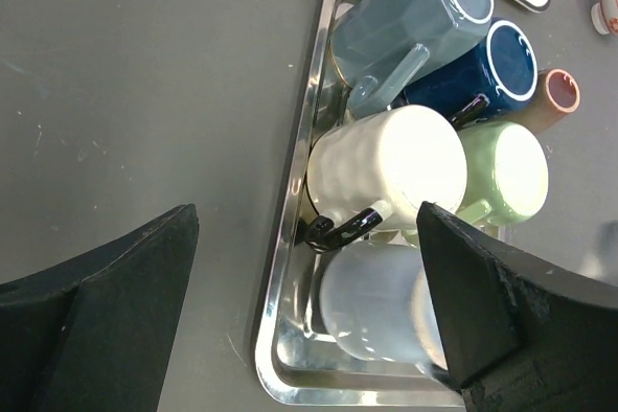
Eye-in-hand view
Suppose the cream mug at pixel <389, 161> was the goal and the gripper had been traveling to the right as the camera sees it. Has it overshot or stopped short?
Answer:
stopped short
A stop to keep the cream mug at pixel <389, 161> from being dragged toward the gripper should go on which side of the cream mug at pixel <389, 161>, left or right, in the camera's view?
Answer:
left
